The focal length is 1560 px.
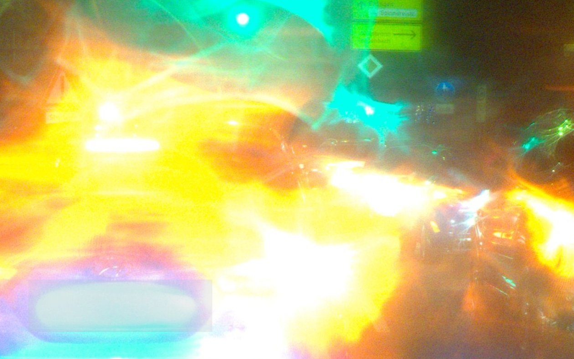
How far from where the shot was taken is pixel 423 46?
49825 mm

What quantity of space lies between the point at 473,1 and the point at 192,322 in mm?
44933

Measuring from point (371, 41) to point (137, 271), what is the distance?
146 ft

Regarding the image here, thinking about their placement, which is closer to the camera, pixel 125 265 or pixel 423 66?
pixel 125 265

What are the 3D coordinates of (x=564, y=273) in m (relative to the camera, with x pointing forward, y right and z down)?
(9.82, 1.73, 0.59)

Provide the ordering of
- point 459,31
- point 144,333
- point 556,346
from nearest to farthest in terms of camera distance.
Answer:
point 144,333
point 556,346
point 459,31

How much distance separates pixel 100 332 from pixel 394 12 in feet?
147

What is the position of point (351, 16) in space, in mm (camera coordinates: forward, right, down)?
(49816, 2053, -5173)

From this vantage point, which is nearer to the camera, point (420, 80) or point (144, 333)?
point (144, 333)

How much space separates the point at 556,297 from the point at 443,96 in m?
40.2

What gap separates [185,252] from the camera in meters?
5.65

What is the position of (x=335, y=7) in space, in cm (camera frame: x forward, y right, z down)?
(4977, 154, -543)

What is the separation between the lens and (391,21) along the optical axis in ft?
163

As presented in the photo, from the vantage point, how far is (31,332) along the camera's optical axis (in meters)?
5.59

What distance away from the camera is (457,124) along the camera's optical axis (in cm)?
4604

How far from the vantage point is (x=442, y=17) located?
4979 centimetres

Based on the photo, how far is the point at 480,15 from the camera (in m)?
49.7

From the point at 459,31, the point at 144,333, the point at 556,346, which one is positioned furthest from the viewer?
the point at 459,31

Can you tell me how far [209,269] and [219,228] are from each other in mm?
154

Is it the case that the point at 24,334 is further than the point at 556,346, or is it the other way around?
the point at 556,346

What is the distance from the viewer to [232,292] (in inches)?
222

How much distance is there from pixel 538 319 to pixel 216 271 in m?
5.50

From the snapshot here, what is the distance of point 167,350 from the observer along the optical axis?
557 centimetres
